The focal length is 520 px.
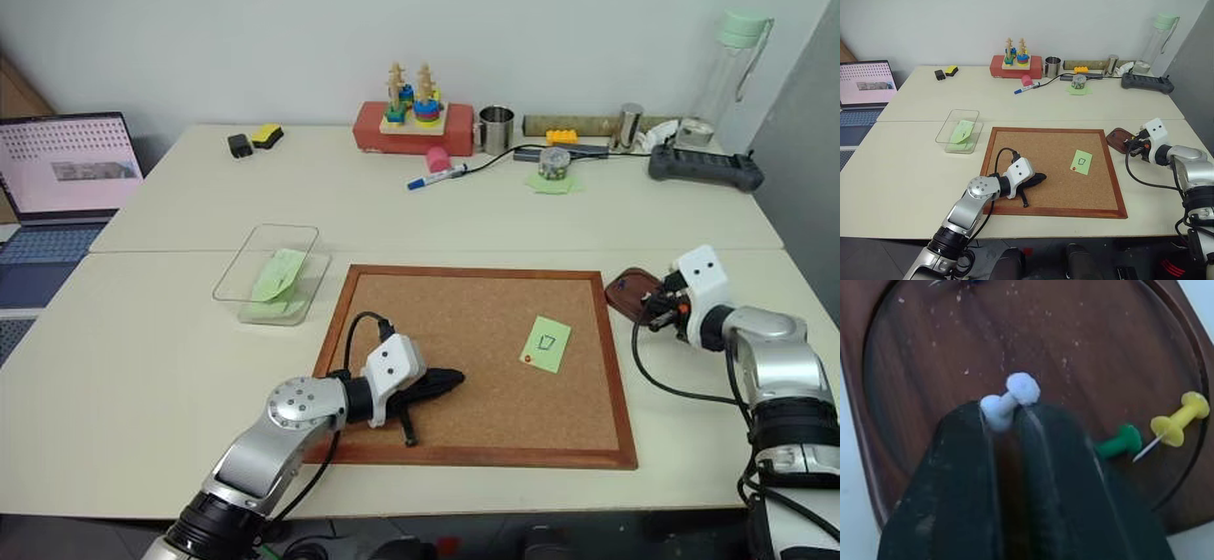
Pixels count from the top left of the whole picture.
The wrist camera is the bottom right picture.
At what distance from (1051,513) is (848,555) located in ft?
0.188

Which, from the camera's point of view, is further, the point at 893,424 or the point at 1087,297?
the point at 1087,297

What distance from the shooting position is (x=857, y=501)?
4.38 inches

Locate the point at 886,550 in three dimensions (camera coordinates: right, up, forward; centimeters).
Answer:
(-1.7, -1.6, 6.4)

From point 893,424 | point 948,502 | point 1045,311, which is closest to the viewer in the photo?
point 948,502

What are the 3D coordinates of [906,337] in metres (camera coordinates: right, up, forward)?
(-0.029, 0.020, 0.121)

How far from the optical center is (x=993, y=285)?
13.1 centimetres

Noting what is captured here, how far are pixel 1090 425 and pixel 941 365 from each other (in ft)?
0.121

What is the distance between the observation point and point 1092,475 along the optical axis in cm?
7.5

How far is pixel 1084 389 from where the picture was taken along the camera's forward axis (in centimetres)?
12.6

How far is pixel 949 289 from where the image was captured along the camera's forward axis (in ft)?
0.418

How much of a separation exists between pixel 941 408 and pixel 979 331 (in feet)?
0.076

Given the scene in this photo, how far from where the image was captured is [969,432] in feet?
0.277

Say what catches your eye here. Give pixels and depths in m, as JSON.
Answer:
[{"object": "dark wooden tray", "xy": [1090, 337], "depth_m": 0.132}, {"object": "white pushpin", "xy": [1012, 398], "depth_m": 0.103}]

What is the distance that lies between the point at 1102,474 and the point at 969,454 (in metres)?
0.019

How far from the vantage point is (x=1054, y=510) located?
0.227 feet

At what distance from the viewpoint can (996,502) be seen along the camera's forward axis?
70mm

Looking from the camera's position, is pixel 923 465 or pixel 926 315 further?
pixel 926 315
